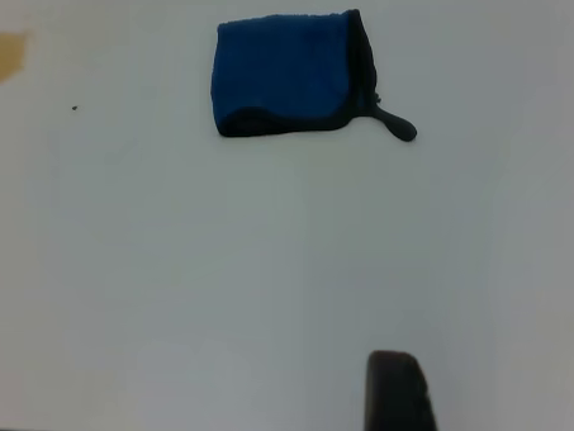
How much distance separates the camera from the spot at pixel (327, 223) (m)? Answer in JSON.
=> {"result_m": 0.540}
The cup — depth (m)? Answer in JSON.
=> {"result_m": null}
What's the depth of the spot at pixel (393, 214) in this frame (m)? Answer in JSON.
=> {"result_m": 0.543}
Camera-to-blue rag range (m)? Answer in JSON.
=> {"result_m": 0.589}
